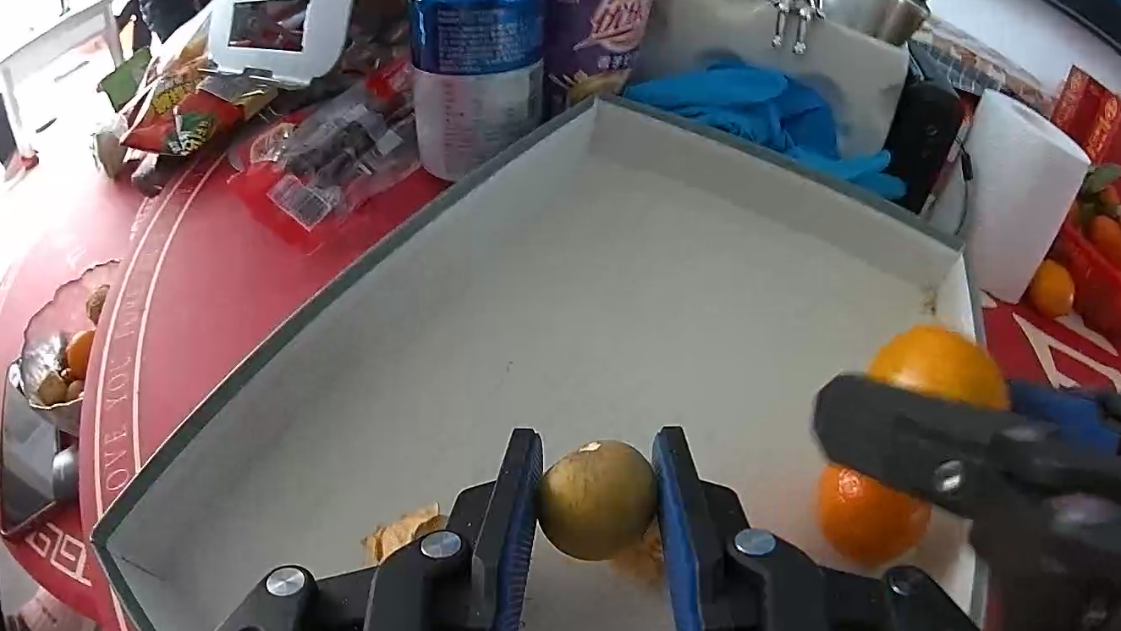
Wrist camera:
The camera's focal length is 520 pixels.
Prompt: How broad is the brown-green round fruit (centimeters)?
Response: The breadth of the brown-green round fruit is about 2.5 cm.

Prompt: Tell me which of the brown-green round fruit and the white tray near (x=633, y=273) sits nearer to the lens.
Response: Of the white tray near (x=633, y=273) and the brown-green round fruit, the one nearer the lens is the brown-green round fruit.

Prompt: How far off is the paper towel roll from whoever took this picture (centimeters)?
Response: The estimated depth of the paper towel roll from the camera is 18.7 cm.

Prompt: How long would a straight line from the brown-green round fruit near (x=596, y=503) to the white tray near (x=633, y=273) be (centimeters)?
Response: Measured in 3D, the distance from the brown-green round fruit near (x=596, y=503) to the white tray near (x=633, y=273) is 12.4 cm.

